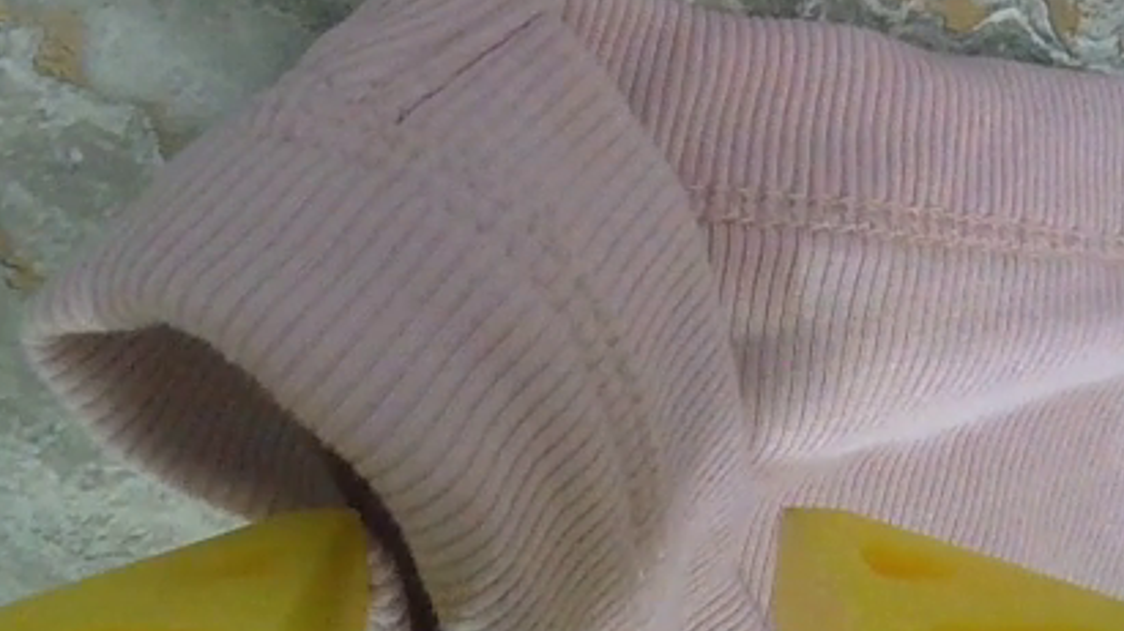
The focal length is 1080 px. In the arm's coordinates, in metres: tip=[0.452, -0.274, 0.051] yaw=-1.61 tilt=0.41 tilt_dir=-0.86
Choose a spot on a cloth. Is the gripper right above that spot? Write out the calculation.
Cloth: pixel (616, 274)
Where the gripper would land: (569, 568)
Error right in the image ~ 0.004 m
Error up in the image ~ 0.026 m
Image right, in the arm's axes = (cos(yaw), sin(yaw)) = (cos(-1.61), sin(-1.61)) = (-0.039, -0.999)
Image up, in the arm's axes = (-sin(yaw), cos(yaw)) = (0.999, -0.039)
Move = error right * image right + error up * image up = 0.004 * (-0.039, -0.999) + 0.026 * (0.999, -0.039) = (0.026, -0.005) m
Goal = tip + move = (0.452, -0.274) + (0.026, -0.005) = (0.478, -0.279) m
Distance to move = sqrt(0.026**2 + (-0.005)**2) = 0.026 m
Lined up (within 0.02 m)? 0.026 >= 0.02, so no
